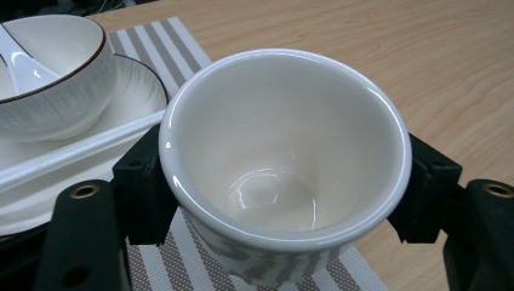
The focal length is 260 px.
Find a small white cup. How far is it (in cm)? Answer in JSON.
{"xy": [285, 164], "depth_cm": 13.0}
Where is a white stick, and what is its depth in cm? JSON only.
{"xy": [74, 150], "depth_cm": 17.8}
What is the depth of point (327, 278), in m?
0.17
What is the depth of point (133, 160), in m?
0.08
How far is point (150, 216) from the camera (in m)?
0.08
